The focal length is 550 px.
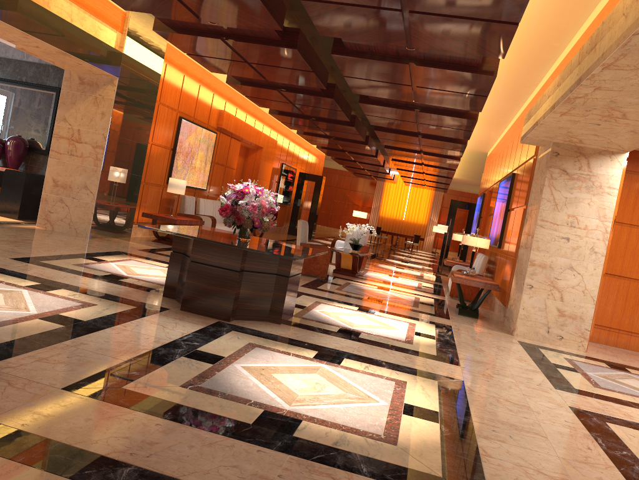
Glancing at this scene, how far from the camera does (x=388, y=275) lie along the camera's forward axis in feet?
42.5

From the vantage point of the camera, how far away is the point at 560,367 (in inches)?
242

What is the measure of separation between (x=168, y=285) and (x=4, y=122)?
23.9 feet

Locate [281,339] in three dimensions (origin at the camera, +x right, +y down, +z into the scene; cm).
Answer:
(-34, 110, 500)

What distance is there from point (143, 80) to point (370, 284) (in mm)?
5602

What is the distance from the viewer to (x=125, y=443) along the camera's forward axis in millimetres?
2543

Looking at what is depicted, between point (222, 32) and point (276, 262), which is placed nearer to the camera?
point (276, 262)

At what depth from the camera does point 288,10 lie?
28.3 feet

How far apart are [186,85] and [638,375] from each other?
9620mm

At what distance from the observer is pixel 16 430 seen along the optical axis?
8.09 ft

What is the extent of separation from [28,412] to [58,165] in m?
7.67

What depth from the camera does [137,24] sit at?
9.50 m

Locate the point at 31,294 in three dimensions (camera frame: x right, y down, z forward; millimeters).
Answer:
(-2558, 676, 4911)

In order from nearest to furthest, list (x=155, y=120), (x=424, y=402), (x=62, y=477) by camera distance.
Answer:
(x=62, y=477)
(x=424, y=402)
(x=155, y=120)

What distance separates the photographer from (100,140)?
9312mm

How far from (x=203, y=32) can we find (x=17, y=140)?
500 centimetres

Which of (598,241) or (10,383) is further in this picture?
(598,241)

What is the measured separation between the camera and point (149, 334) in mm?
4359

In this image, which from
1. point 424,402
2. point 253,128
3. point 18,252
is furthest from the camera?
point 253,128

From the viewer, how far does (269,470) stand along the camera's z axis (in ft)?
8.37

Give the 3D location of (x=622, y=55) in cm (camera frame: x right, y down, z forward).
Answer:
(221, -118, 403)

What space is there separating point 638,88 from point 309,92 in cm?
655

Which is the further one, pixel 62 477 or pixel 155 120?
pixel 155 120
